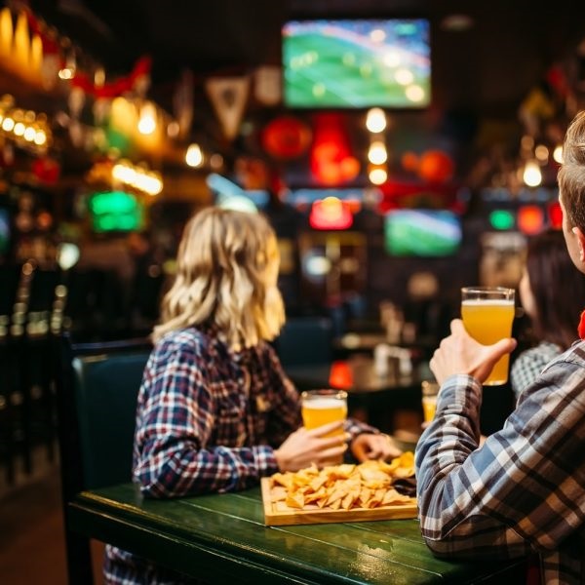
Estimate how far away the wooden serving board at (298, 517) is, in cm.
150.5
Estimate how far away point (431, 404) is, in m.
2.06
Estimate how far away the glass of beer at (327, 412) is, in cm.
190.0
